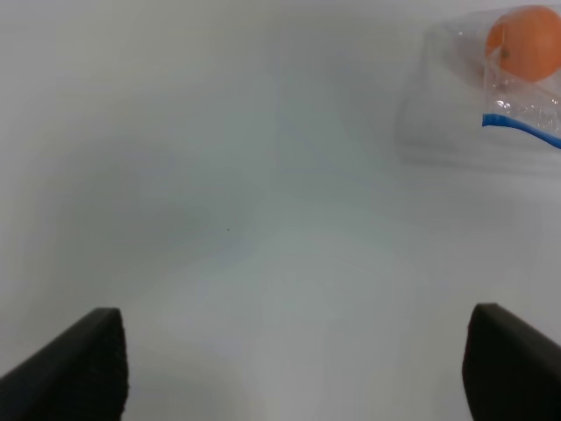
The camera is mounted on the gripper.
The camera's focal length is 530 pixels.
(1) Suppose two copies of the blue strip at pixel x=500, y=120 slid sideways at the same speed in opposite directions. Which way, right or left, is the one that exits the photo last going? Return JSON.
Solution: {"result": "left"}
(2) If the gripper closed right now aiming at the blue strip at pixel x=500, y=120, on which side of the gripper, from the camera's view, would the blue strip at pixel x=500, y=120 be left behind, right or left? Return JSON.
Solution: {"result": "right"}
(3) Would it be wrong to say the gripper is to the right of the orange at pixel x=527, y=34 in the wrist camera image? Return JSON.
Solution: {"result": "yes"}
